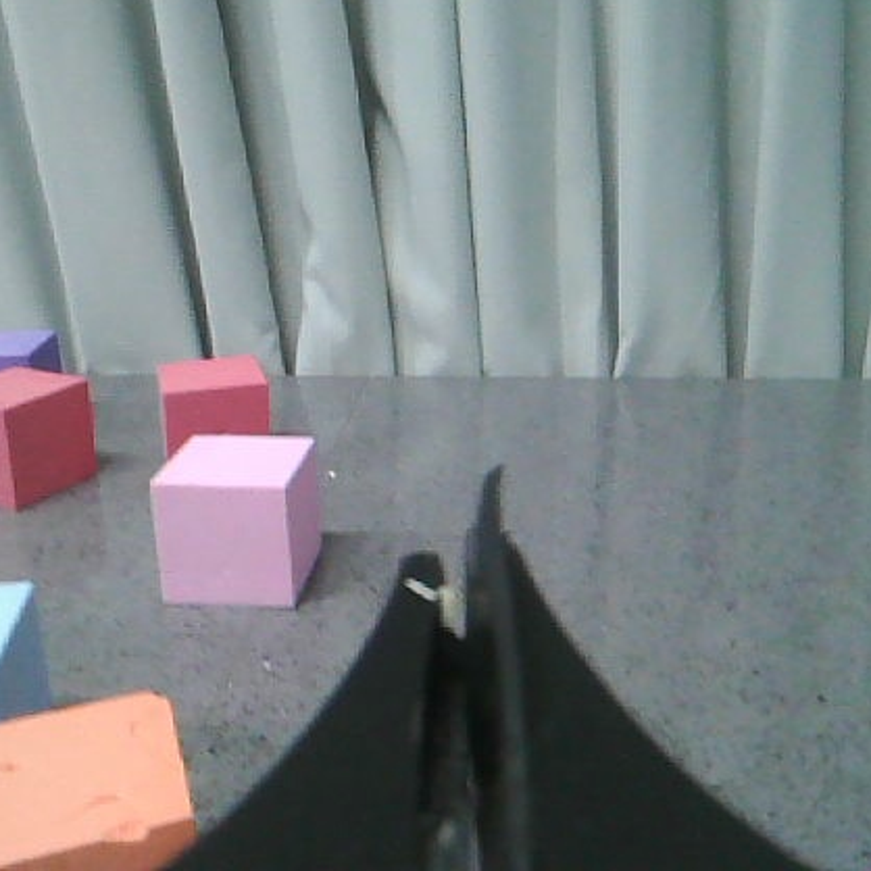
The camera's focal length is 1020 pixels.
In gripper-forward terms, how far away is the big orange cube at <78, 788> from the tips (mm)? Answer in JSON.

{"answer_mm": 116}

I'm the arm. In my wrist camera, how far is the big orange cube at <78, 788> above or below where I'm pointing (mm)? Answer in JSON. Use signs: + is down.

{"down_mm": 134}

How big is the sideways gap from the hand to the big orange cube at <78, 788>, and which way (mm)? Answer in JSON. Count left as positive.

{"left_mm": 100}

